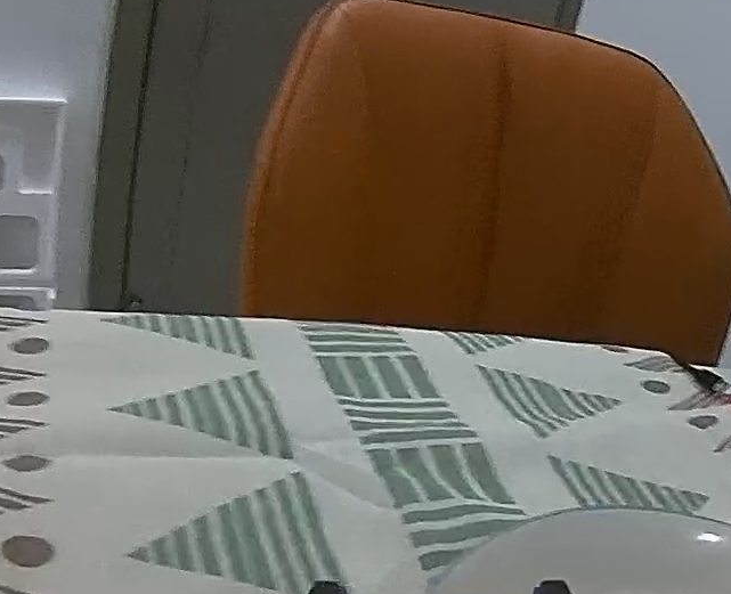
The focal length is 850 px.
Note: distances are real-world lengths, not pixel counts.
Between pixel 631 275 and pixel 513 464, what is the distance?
44.7 centimetres

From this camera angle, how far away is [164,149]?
1579mm

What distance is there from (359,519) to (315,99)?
383 millimetres

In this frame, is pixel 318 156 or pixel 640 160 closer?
pixel 318 156

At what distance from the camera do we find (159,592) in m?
0.259

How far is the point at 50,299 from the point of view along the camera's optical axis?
1589 mm

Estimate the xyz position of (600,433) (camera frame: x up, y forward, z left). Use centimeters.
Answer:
(-6.5, 39.4, -11.3)

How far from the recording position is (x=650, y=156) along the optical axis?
0.750 m

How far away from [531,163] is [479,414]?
15.56 inches

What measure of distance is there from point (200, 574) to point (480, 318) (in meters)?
0.521

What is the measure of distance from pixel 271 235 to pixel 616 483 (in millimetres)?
315

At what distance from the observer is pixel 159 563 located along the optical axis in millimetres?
271

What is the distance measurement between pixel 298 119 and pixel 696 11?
3.171 ft

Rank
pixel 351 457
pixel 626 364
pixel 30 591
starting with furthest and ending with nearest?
pixel 626 364 → pixel 351 457 → pixel 30 591

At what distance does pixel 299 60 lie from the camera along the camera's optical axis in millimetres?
627

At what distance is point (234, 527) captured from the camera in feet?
0.964

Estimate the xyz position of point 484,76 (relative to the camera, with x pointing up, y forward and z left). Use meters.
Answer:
(0.192, 0.716, -0.099)

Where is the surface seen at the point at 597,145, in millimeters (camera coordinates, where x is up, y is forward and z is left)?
(141, 745, -207)

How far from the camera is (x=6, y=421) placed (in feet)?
1.062

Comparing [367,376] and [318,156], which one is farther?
[318,156]

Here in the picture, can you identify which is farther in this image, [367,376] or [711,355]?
[711,355]

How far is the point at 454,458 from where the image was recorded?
0.355 meters

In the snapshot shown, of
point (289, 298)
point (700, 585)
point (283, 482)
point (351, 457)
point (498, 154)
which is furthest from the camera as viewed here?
point (498, 154)
